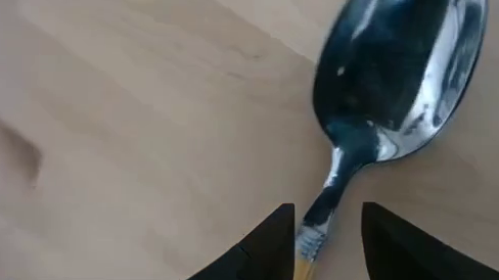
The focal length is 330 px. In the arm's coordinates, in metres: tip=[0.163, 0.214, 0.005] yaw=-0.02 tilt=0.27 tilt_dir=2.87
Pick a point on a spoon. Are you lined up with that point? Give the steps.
Spoon: pixel (401, 51)
Spot straight below the gripper: (331, 205)
Gap right in the picture: about 0.019 m
Gap up in the picture: about 0.051 m
Picture right, in the arm's axes = (cos(yaw), sin(yaw)) = (cos(-0.02), sin(-0.02)) = (1.000, -0.020)
Picture up, in the arm's axes = (-sin(yaw), cos(yaw)) = (0.020, 1.000)
Move = gap right * picture right + gap up * picture up = 0.019 * (1.000, -0.020) + 0.051 * (0.020, 1.000) = (0.020, 0.051) m
New position = tip + move = (0.163, 0.214) + (0.020, 0.051) = (0.183, 0.265) m
Length of the move = sqrt(0.020^2 + 0.051^2) = 0.055 m
Lined up (within 0.02 m)? 0.055 >= 0.02, so no
